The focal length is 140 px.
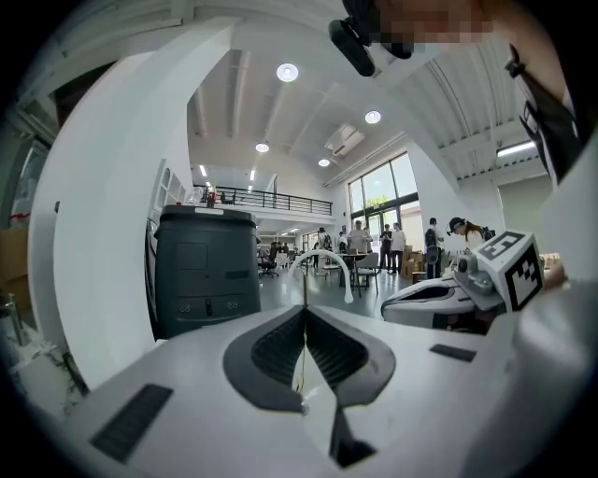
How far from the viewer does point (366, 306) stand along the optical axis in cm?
188.3

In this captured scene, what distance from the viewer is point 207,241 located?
600 millimetres

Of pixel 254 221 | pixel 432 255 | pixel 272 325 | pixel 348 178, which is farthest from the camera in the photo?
pixel 348 178

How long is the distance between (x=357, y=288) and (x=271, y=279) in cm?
224.0

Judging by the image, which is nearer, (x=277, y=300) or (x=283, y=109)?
(x=277, y=300)

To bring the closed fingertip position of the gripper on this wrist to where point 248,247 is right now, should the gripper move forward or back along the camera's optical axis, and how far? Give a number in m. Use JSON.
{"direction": "forward", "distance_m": 0.616}

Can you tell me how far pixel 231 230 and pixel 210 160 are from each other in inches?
221.37

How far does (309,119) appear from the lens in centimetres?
387.0

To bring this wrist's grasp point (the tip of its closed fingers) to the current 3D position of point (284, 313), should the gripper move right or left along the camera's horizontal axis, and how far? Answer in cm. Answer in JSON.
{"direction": "left", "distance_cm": 2.0}

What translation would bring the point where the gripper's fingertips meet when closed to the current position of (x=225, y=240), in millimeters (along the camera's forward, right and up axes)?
(542, -385, 41)

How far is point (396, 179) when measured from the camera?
4.222 m

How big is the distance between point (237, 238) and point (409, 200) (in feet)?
16.910

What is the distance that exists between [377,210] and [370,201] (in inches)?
21.20

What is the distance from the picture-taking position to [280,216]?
5.501m

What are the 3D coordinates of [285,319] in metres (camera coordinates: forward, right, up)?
(0.083, -0.010, -0.053)

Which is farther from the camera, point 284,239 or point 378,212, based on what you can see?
point 284,239

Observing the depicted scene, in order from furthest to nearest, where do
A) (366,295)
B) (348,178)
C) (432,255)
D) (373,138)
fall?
(348,178) → (373,138) → (432,255) → (366,295)

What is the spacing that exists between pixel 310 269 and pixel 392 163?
4885mm

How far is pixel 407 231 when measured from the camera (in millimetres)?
4019

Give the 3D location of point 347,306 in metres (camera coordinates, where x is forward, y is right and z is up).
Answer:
(1.972, 0.697, -1.052)

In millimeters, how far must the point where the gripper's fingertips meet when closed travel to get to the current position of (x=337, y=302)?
2337

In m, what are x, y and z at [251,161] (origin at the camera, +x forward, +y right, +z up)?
(5.066, -1.984, 3.090)

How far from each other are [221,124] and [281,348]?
6190 mm

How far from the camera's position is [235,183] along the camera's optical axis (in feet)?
17.344

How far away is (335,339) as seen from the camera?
2.80 inches

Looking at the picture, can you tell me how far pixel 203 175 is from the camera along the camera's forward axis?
4.660 m
